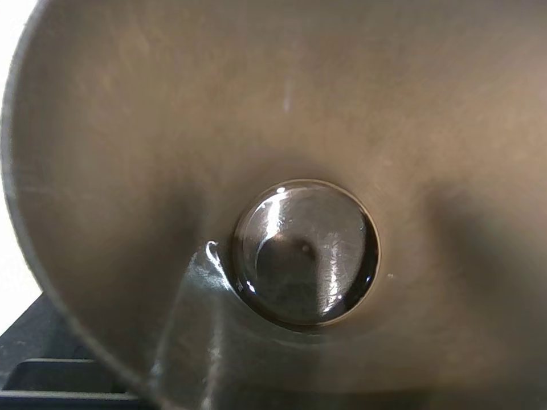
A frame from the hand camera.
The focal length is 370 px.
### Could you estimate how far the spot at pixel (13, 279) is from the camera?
151 mm

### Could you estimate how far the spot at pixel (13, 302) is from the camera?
148 mm

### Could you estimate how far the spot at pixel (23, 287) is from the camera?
152 mm

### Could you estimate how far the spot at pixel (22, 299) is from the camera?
150 mm

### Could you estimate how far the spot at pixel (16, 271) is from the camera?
152 mm

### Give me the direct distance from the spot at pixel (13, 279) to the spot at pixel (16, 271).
3 mm

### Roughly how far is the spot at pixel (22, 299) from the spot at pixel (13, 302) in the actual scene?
3 mm

